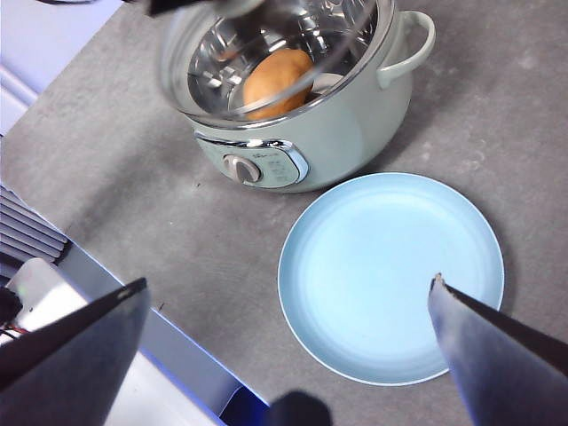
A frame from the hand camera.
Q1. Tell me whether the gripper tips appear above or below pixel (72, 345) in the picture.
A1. above

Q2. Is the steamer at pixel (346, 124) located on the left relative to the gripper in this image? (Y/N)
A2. N

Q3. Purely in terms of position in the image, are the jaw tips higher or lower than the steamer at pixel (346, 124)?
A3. lower

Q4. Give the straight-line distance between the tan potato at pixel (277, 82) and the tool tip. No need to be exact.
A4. 32 centimeters

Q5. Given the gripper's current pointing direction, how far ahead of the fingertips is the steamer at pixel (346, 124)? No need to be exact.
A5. 25 centimeters

